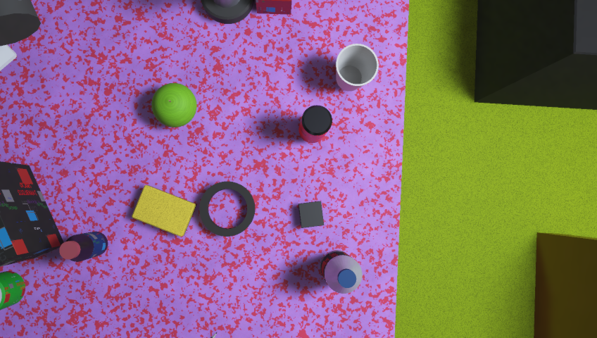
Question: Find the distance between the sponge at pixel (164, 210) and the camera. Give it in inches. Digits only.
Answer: 40.3

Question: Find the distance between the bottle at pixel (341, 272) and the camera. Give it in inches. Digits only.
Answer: 35.4

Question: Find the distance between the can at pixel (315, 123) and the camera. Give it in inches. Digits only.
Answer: 36.9

